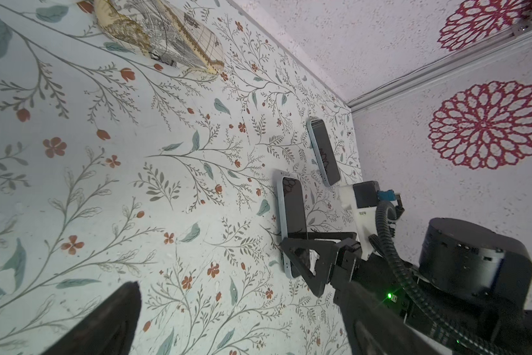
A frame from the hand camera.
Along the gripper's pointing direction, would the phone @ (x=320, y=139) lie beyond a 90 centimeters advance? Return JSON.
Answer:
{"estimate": false}
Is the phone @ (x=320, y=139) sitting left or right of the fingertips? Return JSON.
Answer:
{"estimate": "right"}
